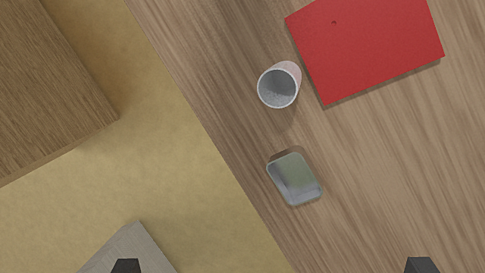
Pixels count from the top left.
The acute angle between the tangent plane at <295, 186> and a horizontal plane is 0 degrees.
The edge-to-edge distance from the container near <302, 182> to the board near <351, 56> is 62 millimetres.
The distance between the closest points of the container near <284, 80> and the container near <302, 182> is 68 millimetres.
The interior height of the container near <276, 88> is 58 millimetres.
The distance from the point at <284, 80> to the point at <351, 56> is 75 millimetres.
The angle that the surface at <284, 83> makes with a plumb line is 90 degrees.
